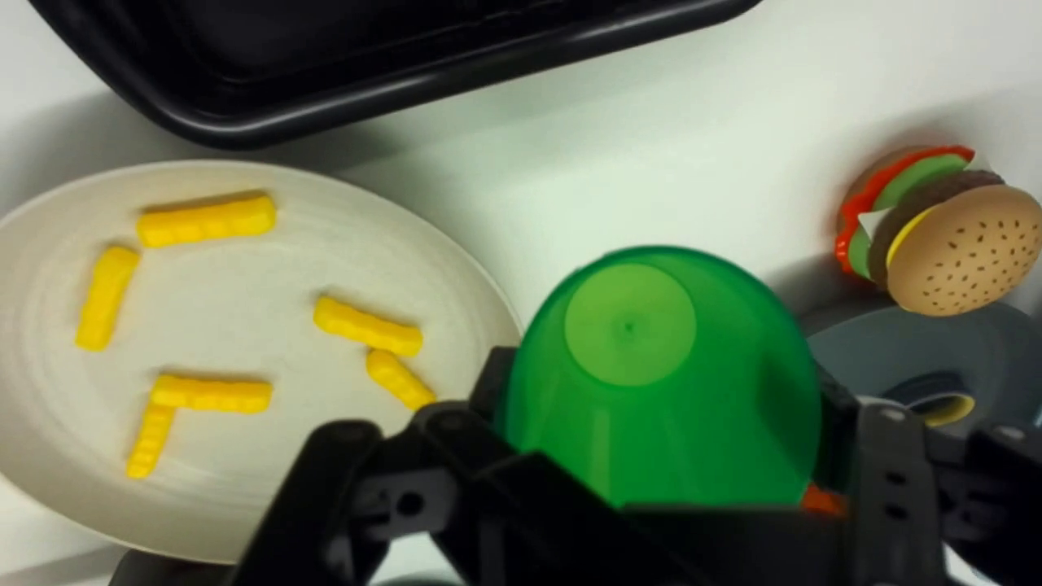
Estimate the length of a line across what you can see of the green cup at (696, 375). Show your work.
True size ≈ 7.1 cm
Edge pixels: (510, 377), (815, 374)
Size in pixels = sqrt((815 - 510)^2 + (377 - 374)^2) = 305 px
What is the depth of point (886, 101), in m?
0.268
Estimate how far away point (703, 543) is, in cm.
8.7
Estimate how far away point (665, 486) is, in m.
0.153
